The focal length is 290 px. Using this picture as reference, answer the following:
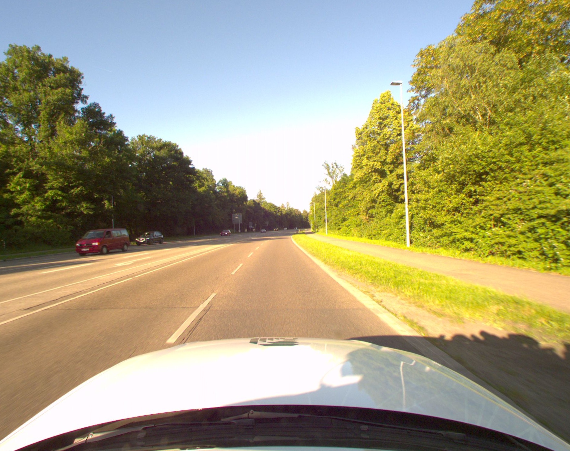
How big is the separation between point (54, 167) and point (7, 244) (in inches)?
330

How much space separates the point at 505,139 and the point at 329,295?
1050cm

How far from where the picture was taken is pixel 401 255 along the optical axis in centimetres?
1513

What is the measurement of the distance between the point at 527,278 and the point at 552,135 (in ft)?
19.6

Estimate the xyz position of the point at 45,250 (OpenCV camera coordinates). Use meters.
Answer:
(-24.10, 2.51, 28.16)

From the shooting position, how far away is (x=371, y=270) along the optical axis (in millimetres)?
10019

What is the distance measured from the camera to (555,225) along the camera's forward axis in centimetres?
912

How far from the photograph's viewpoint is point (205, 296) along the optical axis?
21.5ft

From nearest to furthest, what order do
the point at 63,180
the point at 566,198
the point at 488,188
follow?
1. the point at 566,198
2. the point at 488,188
3. the point at 63,180

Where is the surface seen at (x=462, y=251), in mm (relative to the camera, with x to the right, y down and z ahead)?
(7876, 1171, 13615)

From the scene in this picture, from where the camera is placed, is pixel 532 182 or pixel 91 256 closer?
pixel 532 182

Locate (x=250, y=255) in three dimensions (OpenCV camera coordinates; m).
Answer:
(-2.01, 1.68, 16.59)

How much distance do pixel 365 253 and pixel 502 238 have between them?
24.7 ft

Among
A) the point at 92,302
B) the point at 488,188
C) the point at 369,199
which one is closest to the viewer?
the point at 92,302

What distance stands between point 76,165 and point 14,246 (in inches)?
387

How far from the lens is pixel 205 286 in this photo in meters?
7.59

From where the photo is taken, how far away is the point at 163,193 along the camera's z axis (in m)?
46.4

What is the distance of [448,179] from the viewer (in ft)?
47.0

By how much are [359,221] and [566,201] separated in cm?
2967

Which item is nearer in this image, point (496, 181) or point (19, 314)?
point (19, 314)

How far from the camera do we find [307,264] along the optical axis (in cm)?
1241

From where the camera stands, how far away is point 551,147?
10.9 m

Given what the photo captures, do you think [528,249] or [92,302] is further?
[528,249]
